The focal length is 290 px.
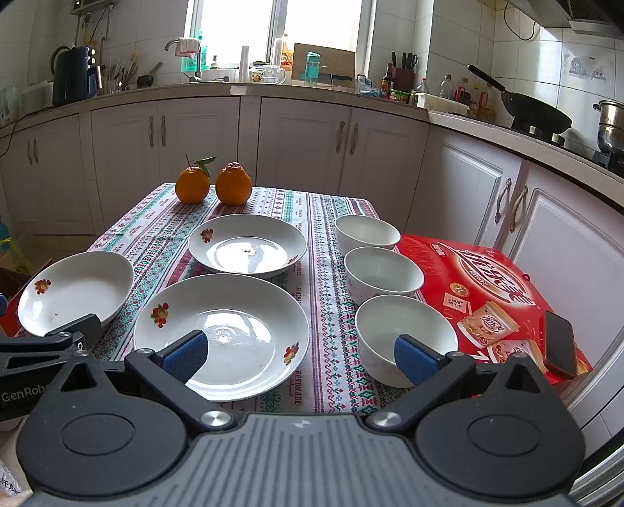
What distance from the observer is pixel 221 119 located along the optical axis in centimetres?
108.3

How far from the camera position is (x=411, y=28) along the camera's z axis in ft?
4.005

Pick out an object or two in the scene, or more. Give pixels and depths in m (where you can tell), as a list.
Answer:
- phone (560,343)
- red box (488,296): 0.456 m
- near-middle plate (222,331): 0.313 m

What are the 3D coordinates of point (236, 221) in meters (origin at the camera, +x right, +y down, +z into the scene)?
(-0.115, -0.081, 0.498)

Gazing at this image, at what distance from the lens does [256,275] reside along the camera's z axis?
368mm

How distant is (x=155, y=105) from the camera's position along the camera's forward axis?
1.000 m

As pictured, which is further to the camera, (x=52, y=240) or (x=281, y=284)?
(x=52, y=240)

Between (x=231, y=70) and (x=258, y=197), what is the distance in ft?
3.920

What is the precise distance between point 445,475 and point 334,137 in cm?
127.9

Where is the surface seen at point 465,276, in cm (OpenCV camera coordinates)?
(31.7, 1.8, 50.0)

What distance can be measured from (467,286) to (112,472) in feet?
1.824

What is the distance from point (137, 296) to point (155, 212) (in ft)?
0.921

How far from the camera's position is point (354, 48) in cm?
138.0

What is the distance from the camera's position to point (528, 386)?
6.4 centimetres

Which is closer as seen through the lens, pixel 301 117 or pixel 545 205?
pixel 545 205

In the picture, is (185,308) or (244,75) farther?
(244,75)

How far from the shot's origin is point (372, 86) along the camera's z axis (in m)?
1.398

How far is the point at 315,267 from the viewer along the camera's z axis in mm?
451
